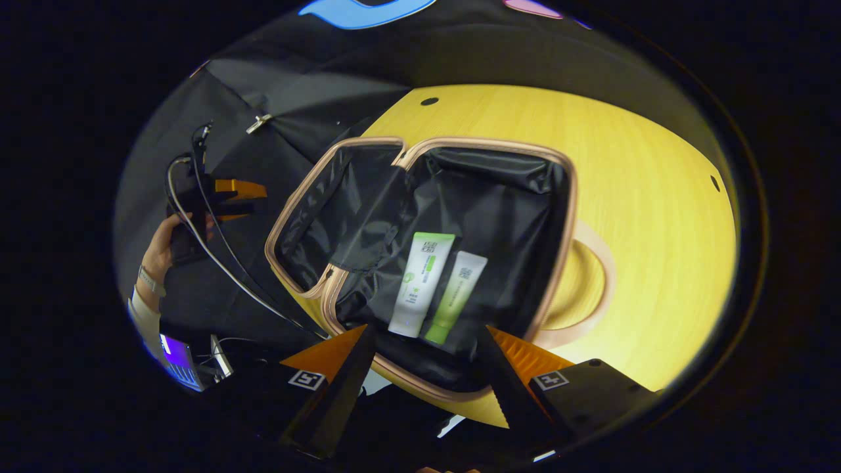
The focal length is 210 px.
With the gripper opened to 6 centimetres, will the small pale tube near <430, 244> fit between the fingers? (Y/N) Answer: Y
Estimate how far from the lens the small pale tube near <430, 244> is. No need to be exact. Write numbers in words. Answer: twenty-seven centimetres
